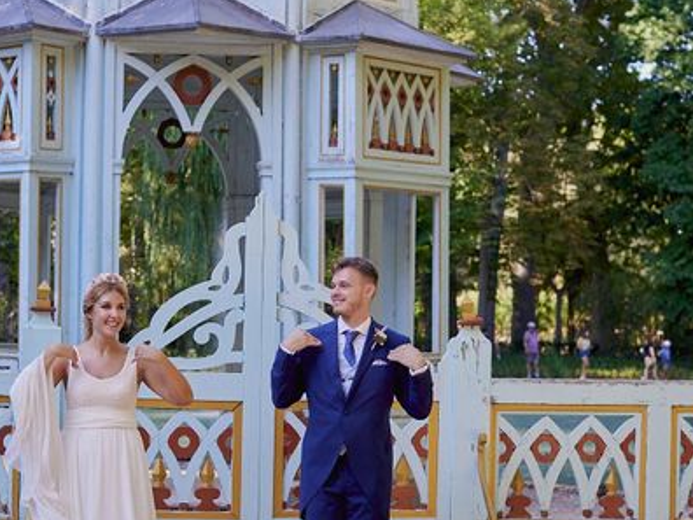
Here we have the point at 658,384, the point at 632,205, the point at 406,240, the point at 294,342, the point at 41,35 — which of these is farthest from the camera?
the point at 632,205

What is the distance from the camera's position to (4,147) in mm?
10256

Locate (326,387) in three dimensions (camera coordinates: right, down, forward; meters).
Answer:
(-0.09, 0.57, 6.89)

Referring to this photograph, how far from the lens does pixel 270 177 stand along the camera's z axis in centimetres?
1051

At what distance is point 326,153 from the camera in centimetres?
1044

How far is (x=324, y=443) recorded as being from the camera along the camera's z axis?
684 cm

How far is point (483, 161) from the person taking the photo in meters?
37.5

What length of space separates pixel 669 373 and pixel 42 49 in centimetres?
3139

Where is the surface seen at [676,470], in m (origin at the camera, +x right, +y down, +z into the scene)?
(1.70, 1.08, 8.10)

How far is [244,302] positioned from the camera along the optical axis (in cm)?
777

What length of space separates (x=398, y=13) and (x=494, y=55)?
2371 cm

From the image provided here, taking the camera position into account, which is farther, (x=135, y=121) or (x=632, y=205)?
(x=632, y=205)

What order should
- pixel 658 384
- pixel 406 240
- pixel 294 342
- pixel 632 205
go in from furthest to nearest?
pixel 632 205
pixel 406 240
pixel 658 384
pixel 294 342

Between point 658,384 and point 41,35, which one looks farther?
point 41,35

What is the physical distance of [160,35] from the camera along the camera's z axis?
33.0 ft

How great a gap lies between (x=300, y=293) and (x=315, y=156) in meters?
2.80

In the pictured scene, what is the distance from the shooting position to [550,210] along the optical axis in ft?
130

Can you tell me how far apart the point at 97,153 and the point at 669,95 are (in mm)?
33692

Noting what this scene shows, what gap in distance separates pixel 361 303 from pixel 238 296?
40.6 inches

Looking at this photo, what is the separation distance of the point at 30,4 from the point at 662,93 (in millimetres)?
33340

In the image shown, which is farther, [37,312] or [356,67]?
[356,67]

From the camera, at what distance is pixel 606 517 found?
26.6ft

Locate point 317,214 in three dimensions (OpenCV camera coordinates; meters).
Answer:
(-0.19, -0.31, 10.45)
